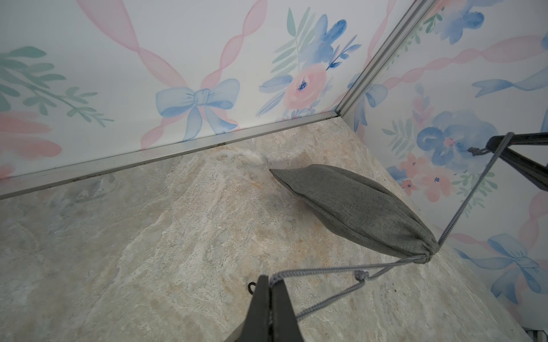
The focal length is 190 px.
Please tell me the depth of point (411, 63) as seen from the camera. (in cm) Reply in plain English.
The range from the camera to point (411, 63) is 50.7cm.
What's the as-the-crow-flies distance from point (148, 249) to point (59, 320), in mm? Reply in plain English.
Measured in 3D, the distance from point (148, 249) to point (59, 320) is 91mm.
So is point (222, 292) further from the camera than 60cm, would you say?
No
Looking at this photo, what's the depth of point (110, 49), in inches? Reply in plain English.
Point (110, 49) is at a depth of 8.3in.
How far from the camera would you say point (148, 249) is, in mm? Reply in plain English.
In this image, the depth of point (148, 249) is roughly 250mm.
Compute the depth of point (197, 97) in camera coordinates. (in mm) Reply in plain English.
From where the picture was taken, point (197, 97) is about 320mm away.
